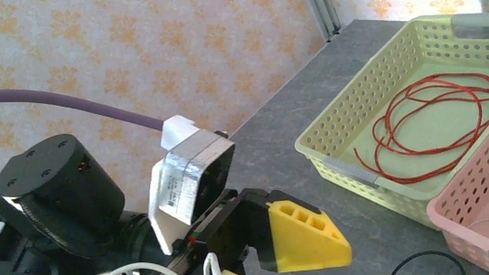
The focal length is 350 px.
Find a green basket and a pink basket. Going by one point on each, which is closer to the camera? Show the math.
Green basket: at (460, 43), depth ≈ 51.1 cm
Pink basket: at (481, 193), depth ≈ 37.7 cm
Comparison: 37.7 < 51.1
Answer: pink basket
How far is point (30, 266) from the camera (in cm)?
24.6
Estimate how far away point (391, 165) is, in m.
0.49
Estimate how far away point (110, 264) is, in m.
0.25
